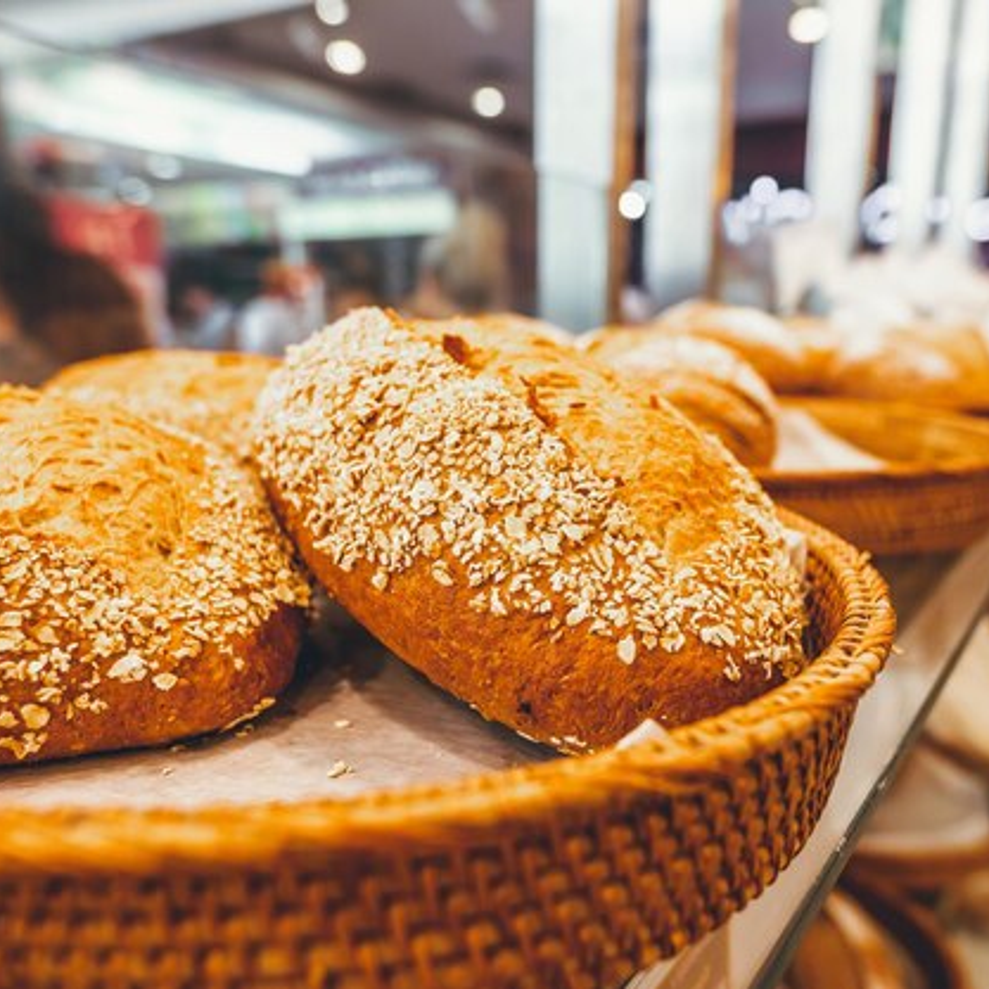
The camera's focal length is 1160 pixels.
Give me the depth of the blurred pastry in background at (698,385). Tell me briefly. Somewhere near 68.0 centimetres.
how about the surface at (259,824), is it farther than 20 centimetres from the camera Yes
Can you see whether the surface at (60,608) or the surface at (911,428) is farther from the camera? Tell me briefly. The surface at (911,428) is the farther one.
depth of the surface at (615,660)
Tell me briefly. 44.1 centimetres, roughly.
